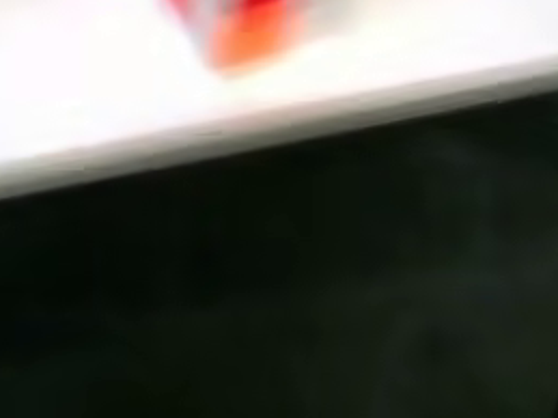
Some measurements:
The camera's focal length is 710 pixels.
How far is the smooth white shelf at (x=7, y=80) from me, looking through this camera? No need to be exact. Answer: 21 cm
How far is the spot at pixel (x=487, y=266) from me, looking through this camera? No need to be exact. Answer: 30 cm
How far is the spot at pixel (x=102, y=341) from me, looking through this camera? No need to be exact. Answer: 26 cm
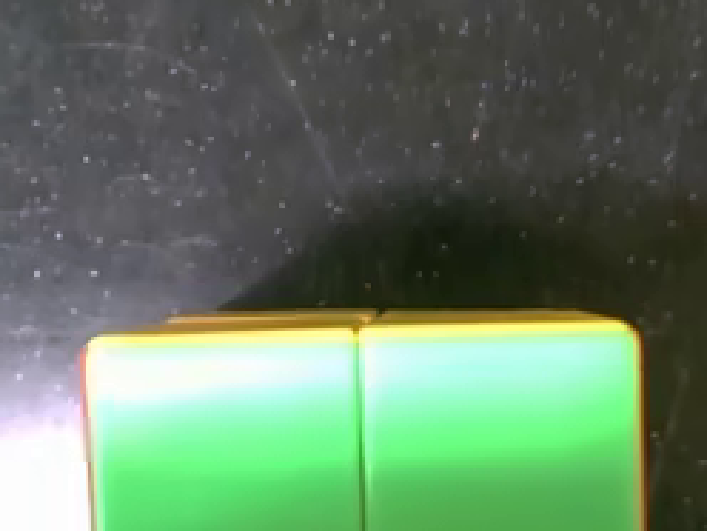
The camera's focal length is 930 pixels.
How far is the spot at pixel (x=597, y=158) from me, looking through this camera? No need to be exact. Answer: 13 cm
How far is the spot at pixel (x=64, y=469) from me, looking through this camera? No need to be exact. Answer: 14 cm
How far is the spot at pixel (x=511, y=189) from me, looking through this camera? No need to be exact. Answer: 13 cm
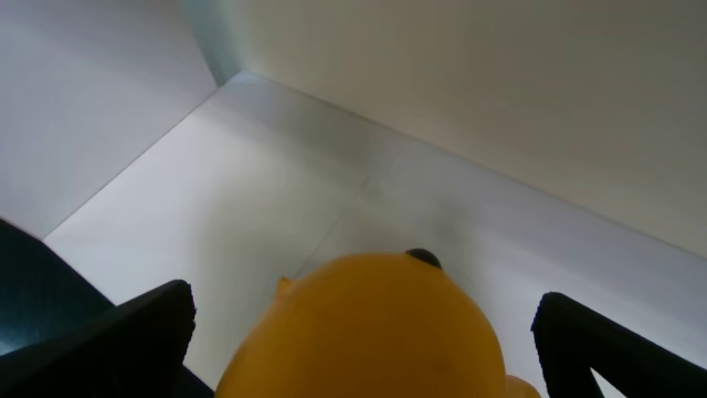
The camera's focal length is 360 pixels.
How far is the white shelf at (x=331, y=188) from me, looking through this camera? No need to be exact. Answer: 25 cm
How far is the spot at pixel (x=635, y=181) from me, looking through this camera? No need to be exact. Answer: 19 cm
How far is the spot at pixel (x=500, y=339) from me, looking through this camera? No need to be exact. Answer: 18 cm
